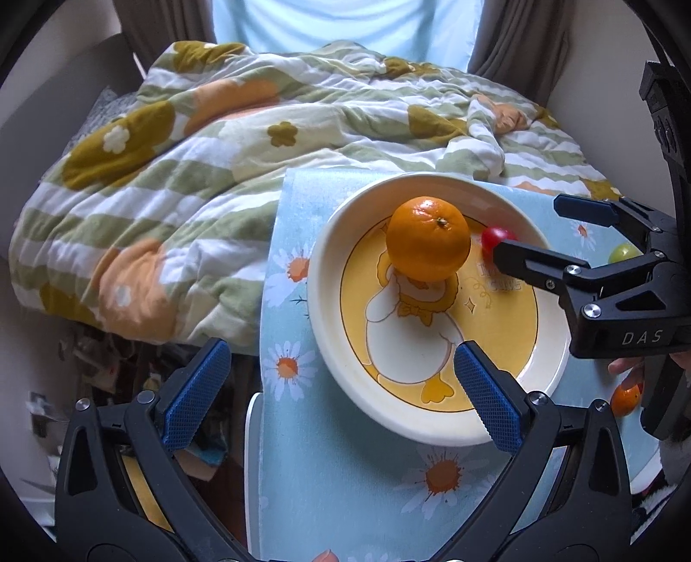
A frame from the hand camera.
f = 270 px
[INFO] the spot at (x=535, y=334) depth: 166 mm
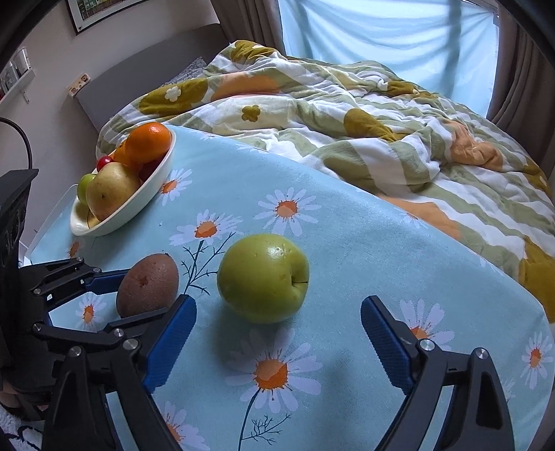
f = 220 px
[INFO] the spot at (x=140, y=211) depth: 233 mm
